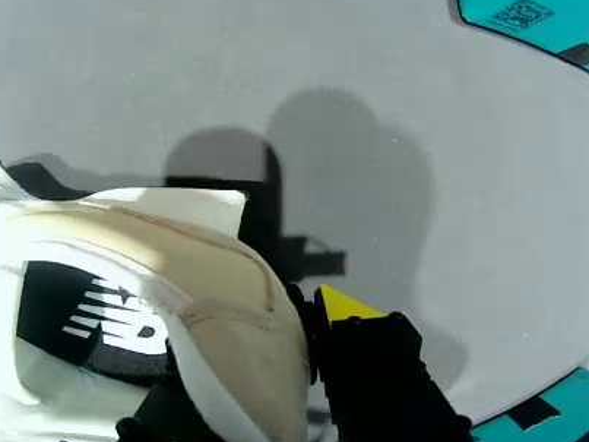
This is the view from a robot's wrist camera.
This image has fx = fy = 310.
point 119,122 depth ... 17 cm
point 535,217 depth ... 21 cm
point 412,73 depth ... 18 cm
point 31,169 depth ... 17 cm
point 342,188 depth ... 19 cm
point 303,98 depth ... 18 cm
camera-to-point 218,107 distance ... 18 cm
